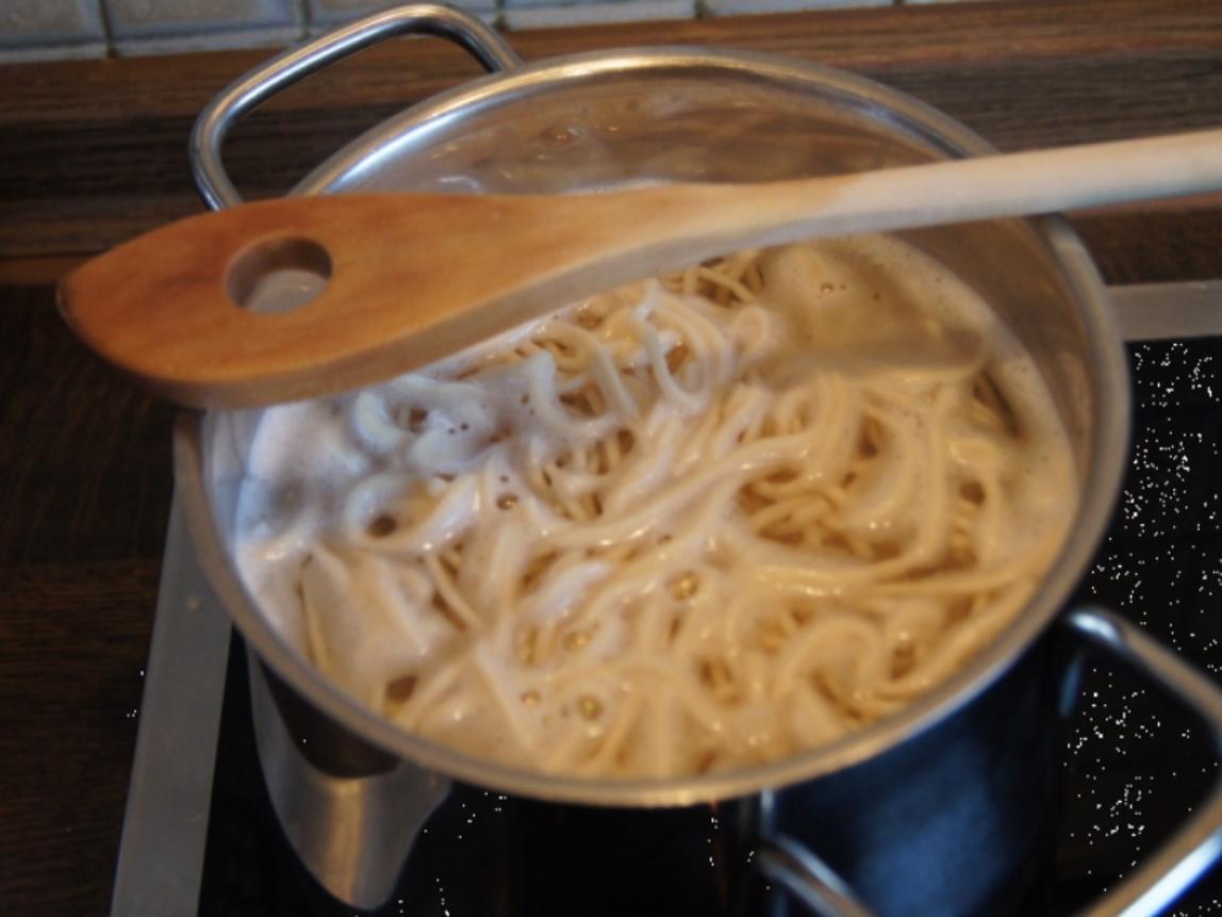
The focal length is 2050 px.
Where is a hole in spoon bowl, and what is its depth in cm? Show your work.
Location: (278, 274)
Opposite edges: (225, 289), (330, 261)
Apparent span = √((330 − 225)² + (289 − 261)²) = 109 px
Real span ≈ 2.6 cm
Distance from the camera = focal length × real span ÷ apparent span = 2050 × 2.6 ÷ 109 = 48.9 cm
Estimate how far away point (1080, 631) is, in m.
0.426
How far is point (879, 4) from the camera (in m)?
0.723
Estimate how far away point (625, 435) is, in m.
0.541
